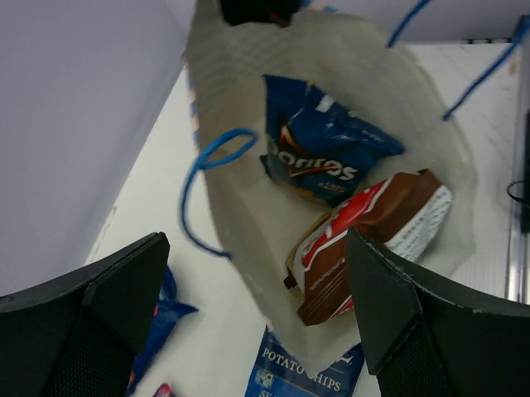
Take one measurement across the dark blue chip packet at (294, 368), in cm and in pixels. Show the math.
Physical size ≈ 13.3 cm
Endpoints: (255, 362), (357, 379)
Apparent size = √((357 − 255)² + (379 − 362)²) = 103 px
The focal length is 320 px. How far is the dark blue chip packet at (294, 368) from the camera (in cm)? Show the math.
Depth = focal length × physical size ÷ apparent size = 320 × 13.3 ÷ 103 = 41.3 cm
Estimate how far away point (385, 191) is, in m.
0.27
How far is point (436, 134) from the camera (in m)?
0.27
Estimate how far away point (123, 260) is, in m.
0.11
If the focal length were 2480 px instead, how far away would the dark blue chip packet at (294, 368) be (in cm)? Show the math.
Depth = focal length × physical size ÷ apparent size = 2480 × 13.3 ÷ 103 = 320.2 cm
